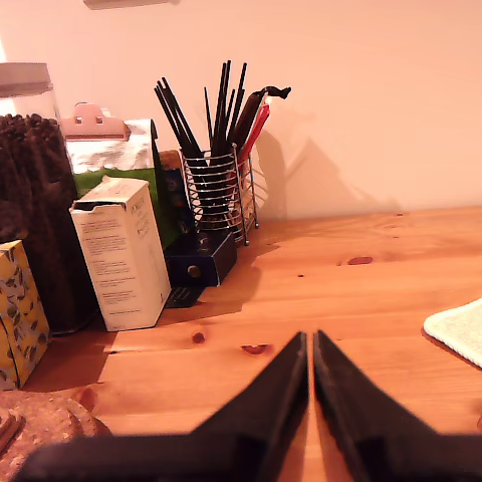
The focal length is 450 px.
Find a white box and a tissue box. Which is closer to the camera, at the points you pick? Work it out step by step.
White box: pixel (113, 218), depth ≈ 48.1 cm
Tissue box: pixel (7, 331), depth ≈ 43.2 cm
Comparison: 43.2 < 48.1
Closer to the camera: tissue box
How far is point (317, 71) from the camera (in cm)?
78.5
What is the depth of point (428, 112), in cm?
80.0
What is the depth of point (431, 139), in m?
0.816
